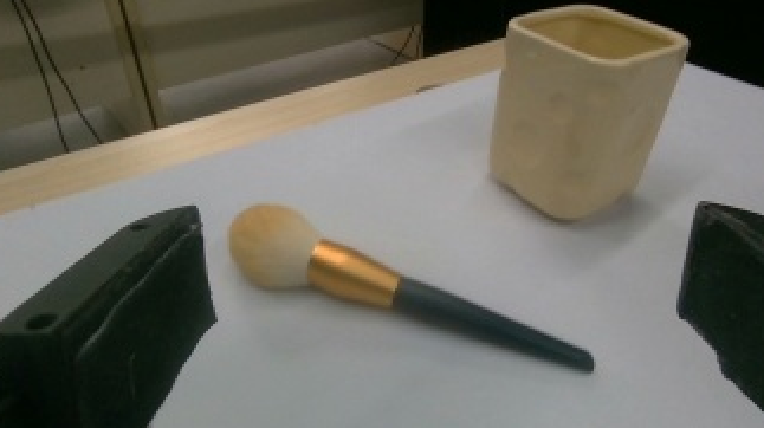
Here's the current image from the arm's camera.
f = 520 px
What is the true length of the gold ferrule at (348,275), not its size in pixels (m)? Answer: 0.045 m
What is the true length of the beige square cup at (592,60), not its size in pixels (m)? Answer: 0.134 m
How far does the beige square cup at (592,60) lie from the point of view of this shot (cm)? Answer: 25.9 cm
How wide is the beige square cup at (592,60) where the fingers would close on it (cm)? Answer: 9.6 cm
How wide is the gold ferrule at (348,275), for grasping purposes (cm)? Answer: 2.4 cm
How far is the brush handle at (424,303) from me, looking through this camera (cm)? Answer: 24.9 cm
